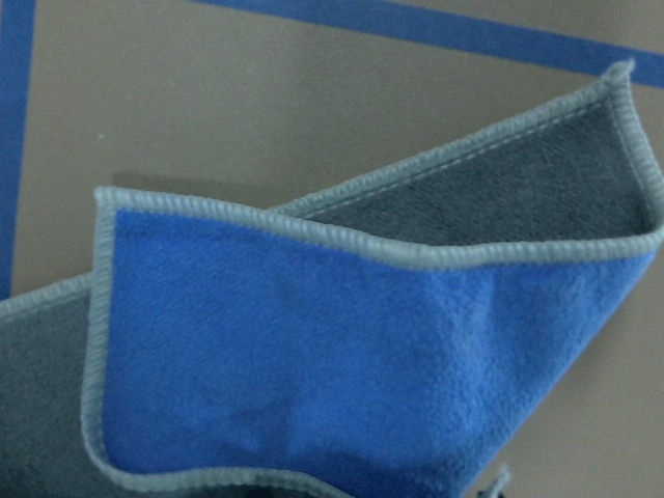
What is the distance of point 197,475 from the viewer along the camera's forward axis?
14.6 centimetres

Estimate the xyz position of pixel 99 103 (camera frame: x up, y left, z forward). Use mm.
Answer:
(44, 71, 146)

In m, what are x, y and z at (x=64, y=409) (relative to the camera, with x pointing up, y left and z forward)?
(-0.052, 0.087, 0.155)

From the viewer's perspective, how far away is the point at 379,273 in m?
0.13

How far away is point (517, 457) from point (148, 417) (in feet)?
0.41

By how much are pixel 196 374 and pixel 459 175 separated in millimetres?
103

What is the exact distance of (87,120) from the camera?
147 mm

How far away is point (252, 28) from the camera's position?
14.5cm

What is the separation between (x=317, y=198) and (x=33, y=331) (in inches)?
3.93

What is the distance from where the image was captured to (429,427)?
0.448ft

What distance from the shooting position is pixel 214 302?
0.15 meters

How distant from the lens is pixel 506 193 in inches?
5.93

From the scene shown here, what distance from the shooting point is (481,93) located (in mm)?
149

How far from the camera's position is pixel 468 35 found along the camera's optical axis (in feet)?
0.48

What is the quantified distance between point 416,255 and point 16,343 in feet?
0.42

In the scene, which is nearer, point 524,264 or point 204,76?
point 524,264

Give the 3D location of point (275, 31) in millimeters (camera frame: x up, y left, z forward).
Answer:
(65, 17, 145)

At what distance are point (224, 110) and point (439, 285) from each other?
84 millimetres

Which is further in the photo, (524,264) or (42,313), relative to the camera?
(42,313)

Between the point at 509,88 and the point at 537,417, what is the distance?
11.0 centimetres

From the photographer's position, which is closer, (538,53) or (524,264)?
(524,264)
